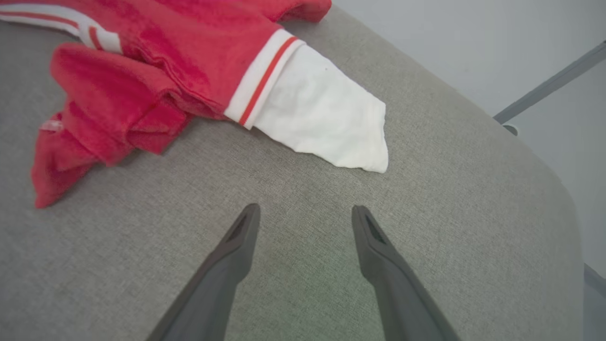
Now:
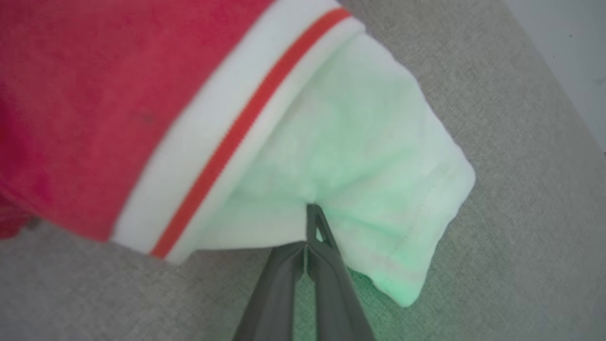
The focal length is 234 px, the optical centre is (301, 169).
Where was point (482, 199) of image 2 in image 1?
[392, 124]
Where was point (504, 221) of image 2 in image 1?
[410, 134]
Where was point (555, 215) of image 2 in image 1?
[443, 131]
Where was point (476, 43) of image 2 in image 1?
[366, 56]
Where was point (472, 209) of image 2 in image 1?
[388, 129]
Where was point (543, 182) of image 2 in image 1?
[428, 115]
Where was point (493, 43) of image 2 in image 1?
[376, 54]
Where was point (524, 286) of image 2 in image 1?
[436, 167]
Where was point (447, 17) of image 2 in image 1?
[347, 46]
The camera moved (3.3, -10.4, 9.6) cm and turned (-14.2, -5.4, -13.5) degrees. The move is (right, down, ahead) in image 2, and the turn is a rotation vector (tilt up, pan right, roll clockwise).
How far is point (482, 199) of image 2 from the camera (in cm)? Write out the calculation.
In image 1: (392, 124)
Lens distortion: small
With the camera's turn undone = (392, 124) rotated by (14.2, 5.4, 13.5) degrees = (443, 85)
Disparity in y = 85 - 199 = -114 px
Pixels from centre = 85 - 169 = -84 px
Depth = (focal length * move down - pixels from centre * move ahead) / disparity = (234 * (-10.4) - (-84) * 9.6) / (-114) = (-2433.6 - (-806.4)) / (-114) = -1627.2 / (-114) = 14.3 cm
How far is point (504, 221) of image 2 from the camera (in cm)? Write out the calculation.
In image 1: (410, 134)
Lens distortion: too large to triangulate
Estimated depth: about 14.7 cm
